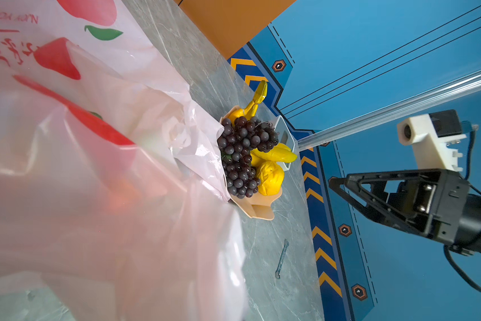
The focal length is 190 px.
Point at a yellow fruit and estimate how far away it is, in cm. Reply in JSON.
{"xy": [271, 174], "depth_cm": 45.1}
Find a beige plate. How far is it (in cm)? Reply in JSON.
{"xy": [256, 205], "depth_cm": 46.0}
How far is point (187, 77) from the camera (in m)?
0.441
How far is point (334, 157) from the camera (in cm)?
89.2
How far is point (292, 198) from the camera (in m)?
0.712
